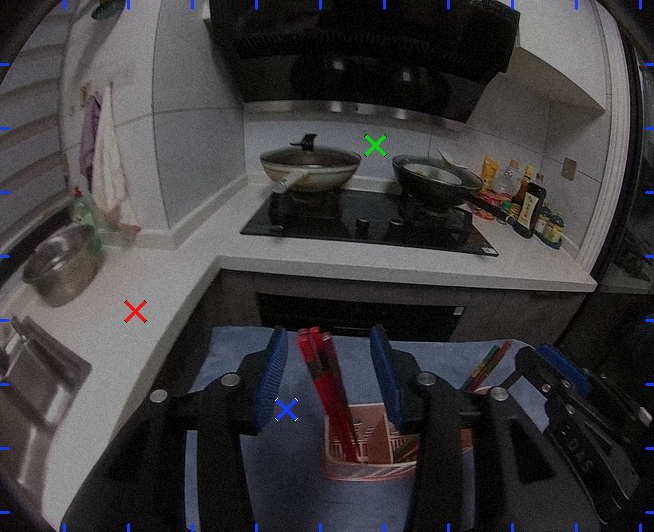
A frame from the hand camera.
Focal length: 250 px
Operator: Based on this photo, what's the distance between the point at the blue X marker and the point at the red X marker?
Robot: 0.348 metres
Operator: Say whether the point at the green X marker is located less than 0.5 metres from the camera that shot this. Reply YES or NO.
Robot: NO
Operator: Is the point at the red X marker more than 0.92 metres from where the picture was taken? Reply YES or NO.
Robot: NO
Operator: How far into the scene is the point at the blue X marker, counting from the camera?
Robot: 0.333 metres
